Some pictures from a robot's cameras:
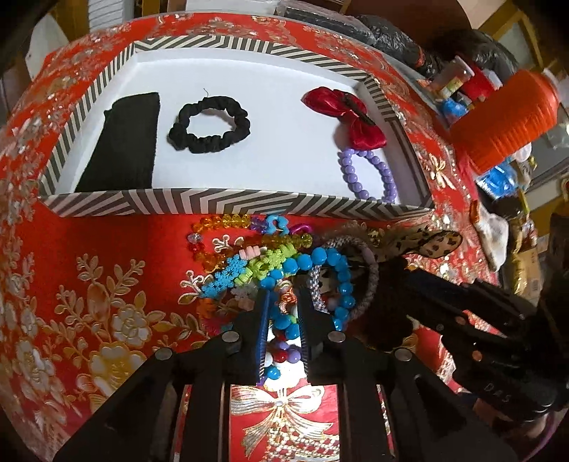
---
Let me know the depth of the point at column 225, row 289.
About 5.1 inches.
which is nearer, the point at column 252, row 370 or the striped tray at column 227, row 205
The point at column 252, row 370.
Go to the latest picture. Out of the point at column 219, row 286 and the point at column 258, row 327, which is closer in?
The point at column 258, row 327.
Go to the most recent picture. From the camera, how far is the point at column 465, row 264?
About 9.1 inches.
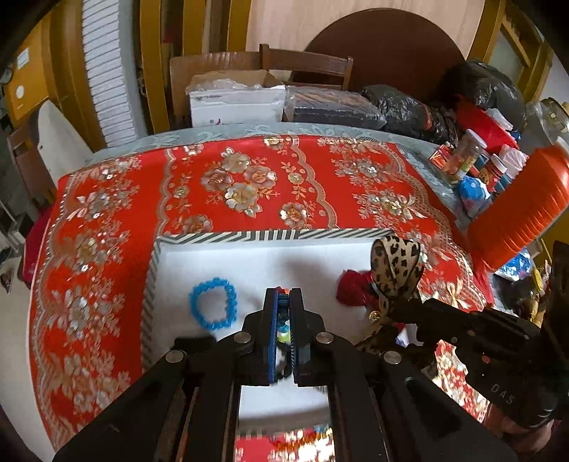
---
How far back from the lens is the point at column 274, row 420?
About 6.9 inches.
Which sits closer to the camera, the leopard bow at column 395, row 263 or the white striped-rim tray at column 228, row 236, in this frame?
The leopard bow.
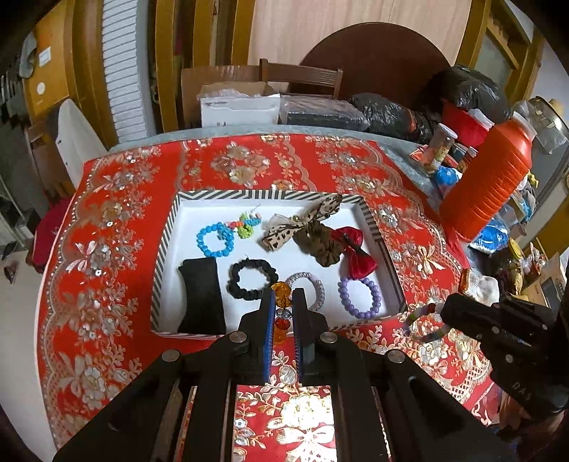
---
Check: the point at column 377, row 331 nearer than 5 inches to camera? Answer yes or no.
No.
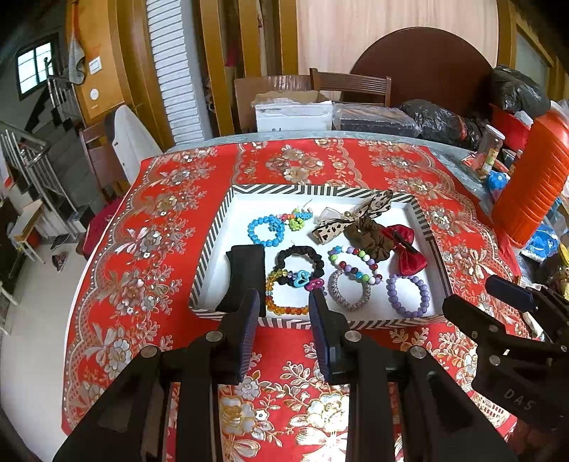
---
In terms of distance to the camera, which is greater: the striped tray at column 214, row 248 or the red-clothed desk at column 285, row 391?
The striped tray.
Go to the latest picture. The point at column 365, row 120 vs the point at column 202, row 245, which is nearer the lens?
The point at column 202, row 245.
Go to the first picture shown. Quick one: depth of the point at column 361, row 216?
About 6.8 inches.
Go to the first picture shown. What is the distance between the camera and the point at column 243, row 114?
About 6.3 inches.
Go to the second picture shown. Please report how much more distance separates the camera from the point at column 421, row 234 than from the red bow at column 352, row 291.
About 3.6 inches.
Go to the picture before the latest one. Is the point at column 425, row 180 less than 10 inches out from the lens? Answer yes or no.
No.
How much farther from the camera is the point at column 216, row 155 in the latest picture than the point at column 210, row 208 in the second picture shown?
8.0 inches.
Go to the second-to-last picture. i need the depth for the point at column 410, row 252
About 14.6 inches.
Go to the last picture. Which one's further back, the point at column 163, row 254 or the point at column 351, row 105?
The point at column 351, row 105.
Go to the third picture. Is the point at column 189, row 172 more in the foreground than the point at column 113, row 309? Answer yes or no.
No.
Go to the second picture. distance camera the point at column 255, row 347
About 3.0 inches.
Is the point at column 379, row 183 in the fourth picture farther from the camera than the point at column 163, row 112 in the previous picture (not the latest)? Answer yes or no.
No.
